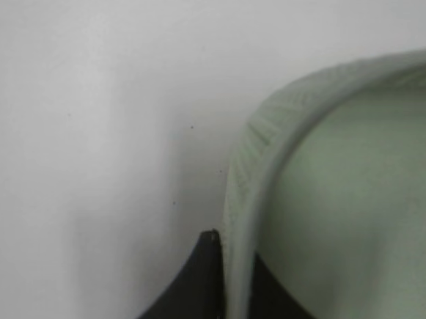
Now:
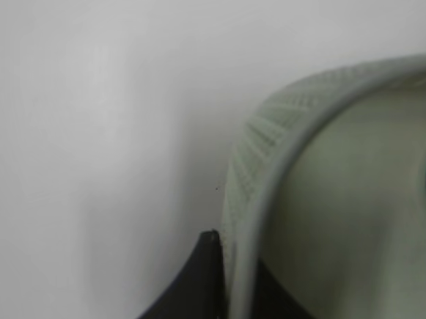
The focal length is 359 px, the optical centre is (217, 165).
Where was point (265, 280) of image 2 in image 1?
on the gripper
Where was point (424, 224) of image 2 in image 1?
[422, 147]
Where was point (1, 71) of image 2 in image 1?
out of view
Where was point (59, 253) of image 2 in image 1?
[27, 197]
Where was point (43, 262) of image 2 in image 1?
[11, 207]
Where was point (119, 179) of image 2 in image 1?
[92, 113]
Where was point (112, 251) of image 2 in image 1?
[87, 195]
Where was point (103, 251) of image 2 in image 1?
[77, 195]
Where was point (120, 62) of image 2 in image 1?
out of view
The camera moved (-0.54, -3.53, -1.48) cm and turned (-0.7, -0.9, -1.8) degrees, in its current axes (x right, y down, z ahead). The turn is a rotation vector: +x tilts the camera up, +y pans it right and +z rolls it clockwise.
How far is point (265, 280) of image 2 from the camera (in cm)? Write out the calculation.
Match in image 1: it moves with the camera, so can't triangulate
Depth by eye ≈ 8.7 cm
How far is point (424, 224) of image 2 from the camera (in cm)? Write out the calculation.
Match in image 1: (422, 147)
Lens distortion: small
Without the rotation = (422, 147) rotated by (0.7, 0.9, 1.8) degrees = (430, 149)
Shift in y = 149 − 224 = -75 px
Pixels from centre = 149 − 165 = -16 px
Depth = (focal length × move down − pixels from centre × move ahead) ÷ shift = (359 × (-3.53) − (-16) × (-1.48)) ÷ (-75) = (-1267.27 − 23.68) ÷ (-75) = -1290.95 ÷ (-75) = 17.2 cm
